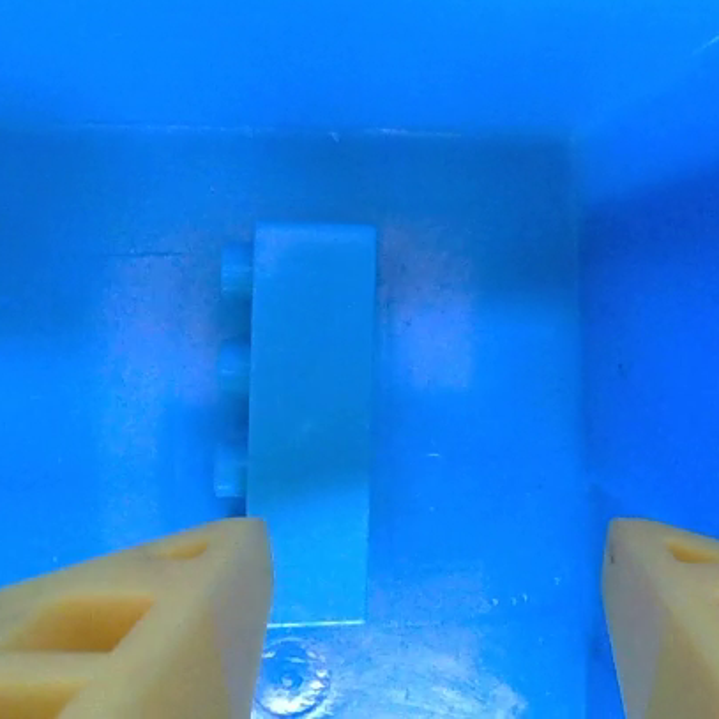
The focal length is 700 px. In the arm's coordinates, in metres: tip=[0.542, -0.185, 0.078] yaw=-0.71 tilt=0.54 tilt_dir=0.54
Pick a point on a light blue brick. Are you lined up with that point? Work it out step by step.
Light blue brick: at (310, 419)
Spot straight below the gripper: (393, 486)
Offset right in the picture ≈ -0.016 m
Offset up in the picture ≈ 0.018 m
Picture right, in the arm's axes = (cos(yaw), sin(yaw)) = (cos(-0.71), sin(-0.71)) = (0.758, -0.652)
Picture up, in the arm's axes = (-sin(yaw), cos(yaw)) = (0.652, 0.758)
Move = offset right × picture right + offset up × picture up = -0.016 × (0.758, -0.652) + 0.018 × (0.652, 0.758) = (0.000, 0.024) m
New position = tip + move = (0.542, -0.185) + (0.000, 0.024) = (0.542, -0.161) m
Distance to move = √(0.000² + 0.024²) = 0.024 m
Lined up (within 0.02 m)? 0.024 ≥ 0.02, so no
